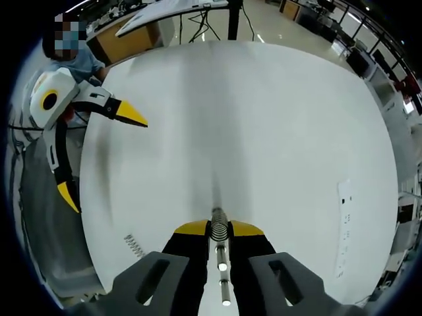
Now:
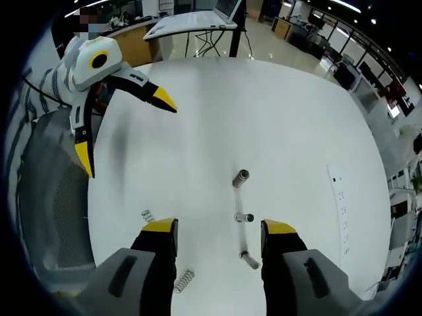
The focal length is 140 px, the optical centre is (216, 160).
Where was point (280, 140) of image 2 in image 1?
[282, 152]
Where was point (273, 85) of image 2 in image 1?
[279, 75]
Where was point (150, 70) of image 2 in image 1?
[132, 66]
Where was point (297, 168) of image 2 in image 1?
[299, 187]
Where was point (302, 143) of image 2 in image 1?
[310, 154]
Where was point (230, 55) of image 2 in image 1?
[229, 38]
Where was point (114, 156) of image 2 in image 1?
[98, 173]
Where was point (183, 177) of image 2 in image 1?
[163, 200]
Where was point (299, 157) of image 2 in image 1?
[303, 173]
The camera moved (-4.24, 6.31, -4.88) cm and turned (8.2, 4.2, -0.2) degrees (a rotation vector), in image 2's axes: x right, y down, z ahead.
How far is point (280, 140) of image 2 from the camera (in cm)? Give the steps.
In image 1: (282, 152)
Lens distortion: too large to triangulate
Depth ≈ 28.5 cm
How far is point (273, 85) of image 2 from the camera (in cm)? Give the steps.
In image 1: (279, 75)
Lens distortion: too large to triangulate
Depth ≈ 36.4 cm
